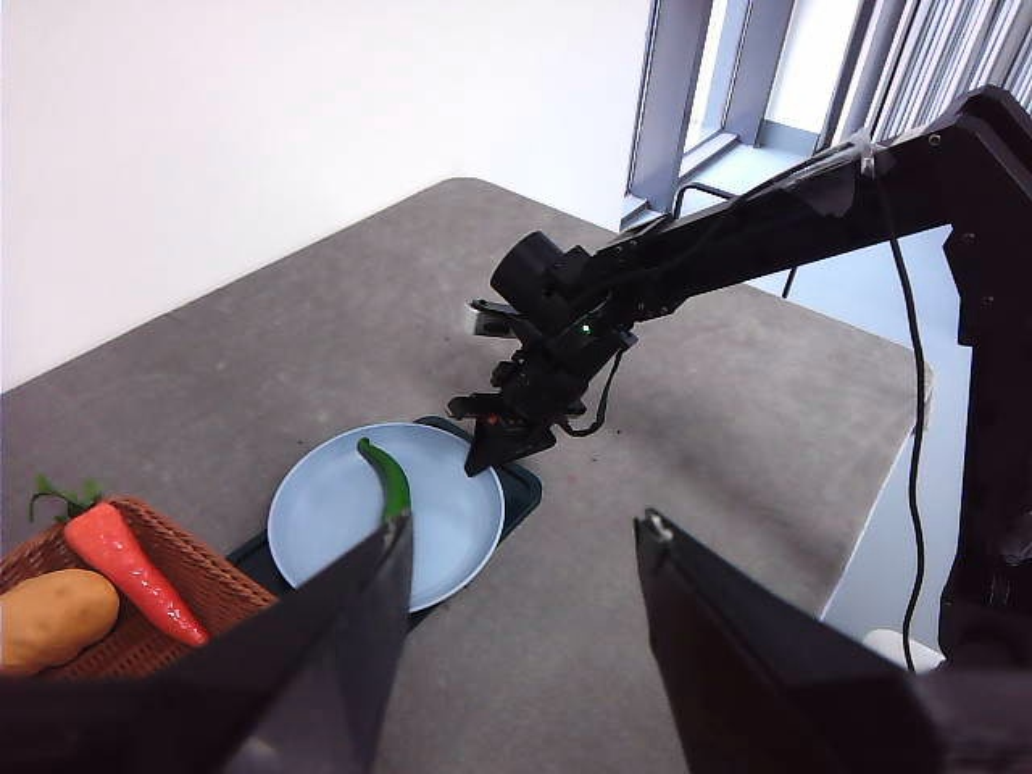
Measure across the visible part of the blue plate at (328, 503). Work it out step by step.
Actual span ≈ 20.8 cm
Opposite edges: (278, 488), (499, 534)
Apparent span = sqrt((499 - 278)^2 + (534 - 488)^2) = 226 px
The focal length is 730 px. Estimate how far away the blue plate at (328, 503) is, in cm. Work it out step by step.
Depth = focal length * actual span / apparent span = 730 * 20.8 / 226 = 67.2 cm
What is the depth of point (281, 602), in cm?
9.6
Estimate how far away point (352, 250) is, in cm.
102.8
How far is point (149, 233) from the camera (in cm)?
83.3
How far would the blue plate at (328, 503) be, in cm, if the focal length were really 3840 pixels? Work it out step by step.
Depth = focal length * actual span / apparent span = 3840 * 20.8 / 226 = 353.4 cm
